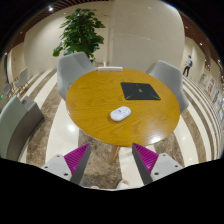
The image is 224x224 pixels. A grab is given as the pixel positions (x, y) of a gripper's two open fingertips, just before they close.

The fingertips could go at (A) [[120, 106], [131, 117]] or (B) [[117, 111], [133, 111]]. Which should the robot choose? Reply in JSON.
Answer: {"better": "A", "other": "finger_hits_object"}

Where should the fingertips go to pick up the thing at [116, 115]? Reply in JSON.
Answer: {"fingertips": [[111, 110], [123, 123]]}

